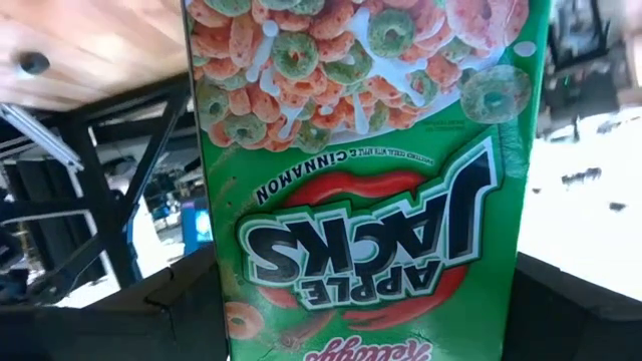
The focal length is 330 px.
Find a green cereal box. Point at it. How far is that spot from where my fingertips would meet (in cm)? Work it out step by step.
Where the fingertips would meet: pixel (354, 240), depth ≈ 11.0 cm
Green cereal box: pixel (366, 96), depth ≈ 6.7 cm
Ahead = object depth - fingertip depth = 6.7 - 11.0 = -4.3 cm
Right of the fingertips ≈ -0.1 cm
Down from the fingertips ≈ -3.7 cm
Distance = √(ahead² + right² + down²) = √((-4.3)² + (-0.1)² + (-3.7)²) = 5.7 cm
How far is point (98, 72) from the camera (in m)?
0.469
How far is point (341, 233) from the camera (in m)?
0.073
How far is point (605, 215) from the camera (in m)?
3.014
